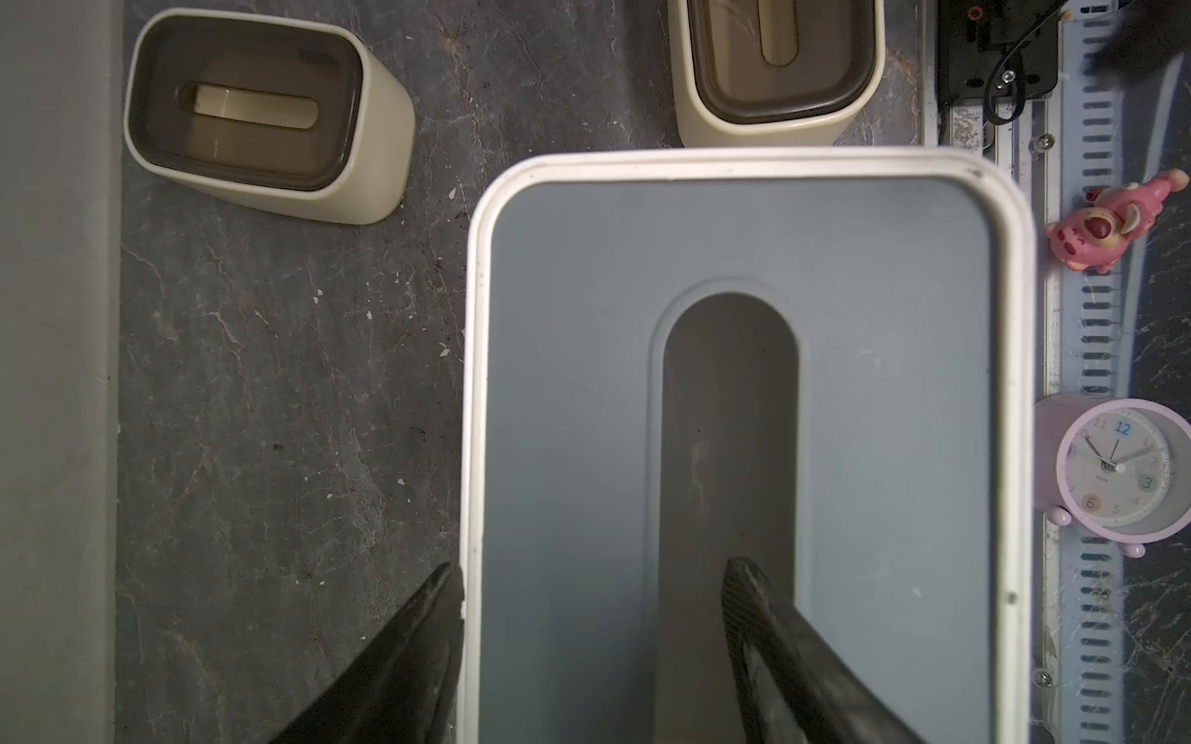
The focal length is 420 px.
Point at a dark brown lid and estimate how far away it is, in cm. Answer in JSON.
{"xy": [783, 55], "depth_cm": 26.0}
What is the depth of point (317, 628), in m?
0.364
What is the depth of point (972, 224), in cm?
9.1
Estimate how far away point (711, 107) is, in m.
0.260
